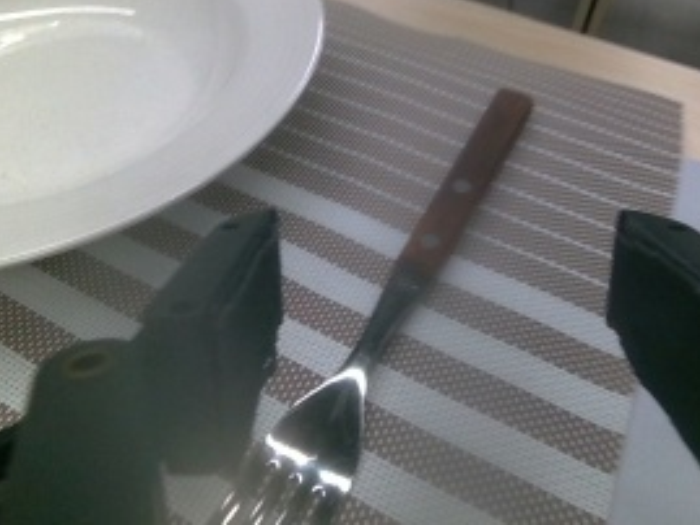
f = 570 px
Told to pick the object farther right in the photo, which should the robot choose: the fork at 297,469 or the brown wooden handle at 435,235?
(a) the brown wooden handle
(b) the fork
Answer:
(a)
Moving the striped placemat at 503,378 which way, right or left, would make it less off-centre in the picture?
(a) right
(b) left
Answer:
(b)
